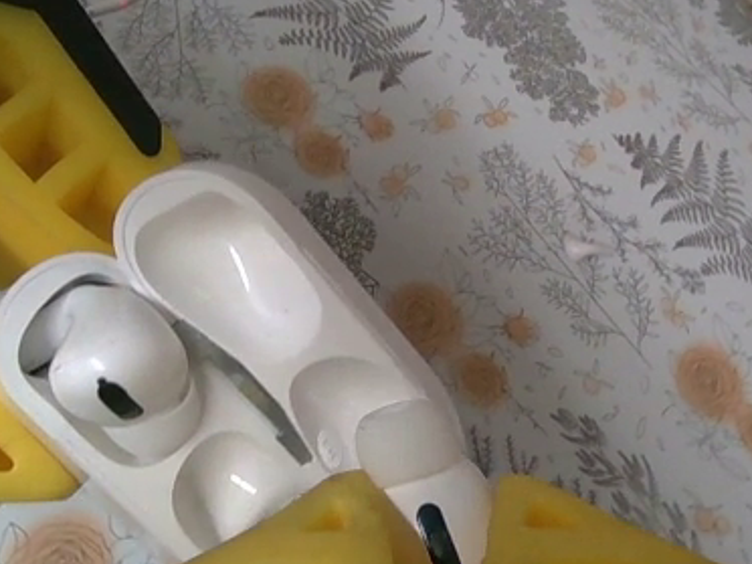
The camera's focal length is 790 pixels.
The overall length of the white plastic earbud at 110,354 works out to 1 inch.
The white plastic earbud at 110,354 lies at roughly 4 inches from the camera.
